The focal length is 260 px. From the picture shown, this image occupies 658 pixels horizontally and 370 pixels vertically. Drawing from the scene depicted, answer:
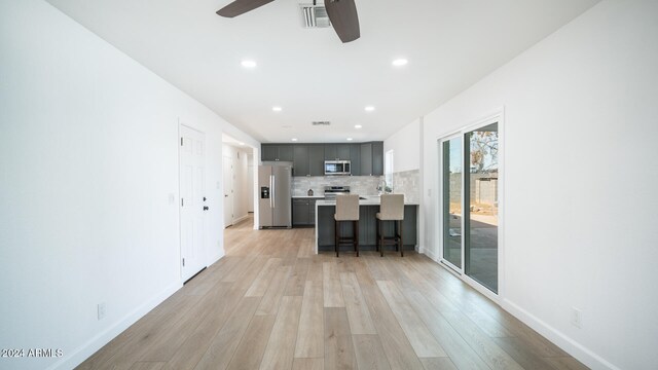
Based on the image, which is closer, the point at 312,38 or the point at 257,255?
the point at 312,38

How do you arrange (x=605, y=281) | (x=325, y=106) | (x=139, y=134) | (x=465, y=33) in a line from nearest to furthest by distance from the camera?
(x=605, y=281) → (x=465, y=33) → (x=139, y=134) → (x=325, y=106)

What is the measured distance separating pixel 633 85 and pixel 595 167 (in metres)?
0.51

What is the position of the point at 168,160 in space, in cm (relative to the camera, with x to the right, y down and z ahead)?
(-183, -27, 299)

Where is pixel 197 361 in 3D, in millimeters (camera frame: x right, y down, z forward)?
(-932, 1254, 1873)

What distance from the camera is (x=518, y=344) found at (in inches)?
80.0

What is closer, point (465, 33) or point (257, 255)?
point (465, 33)

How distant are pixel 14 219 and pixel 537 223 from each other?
3.62m

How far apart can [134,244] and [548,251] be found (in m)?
3.58

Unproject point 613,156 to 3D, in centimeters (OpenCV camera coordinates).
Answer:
(179, -18, 166)

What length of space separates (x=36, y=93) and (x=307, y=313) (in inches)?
101

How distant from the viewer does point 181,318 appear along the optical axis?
2.49 metres

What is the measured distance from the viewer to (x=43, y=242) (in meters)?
1.62

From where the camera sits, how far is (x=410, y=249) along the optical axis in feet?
16.3

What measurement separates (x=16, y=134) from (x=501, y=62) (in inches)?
145

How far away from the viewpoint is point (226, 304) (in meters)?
2.76

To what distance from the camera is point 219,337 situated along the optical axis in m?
2.17

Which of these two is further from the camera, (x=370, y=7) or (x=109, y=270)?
(x=109, y=270)

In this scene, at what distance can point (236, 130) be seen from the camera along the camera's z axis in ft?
17.7

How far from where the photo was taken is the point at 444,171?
4.04m

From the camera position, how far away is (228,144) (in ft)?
25.7

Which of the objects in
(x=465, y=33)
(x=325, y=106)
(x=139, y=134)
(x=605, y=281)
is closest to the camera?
(x=605, y=281)

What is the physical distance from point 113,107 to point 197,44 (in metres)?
0.88
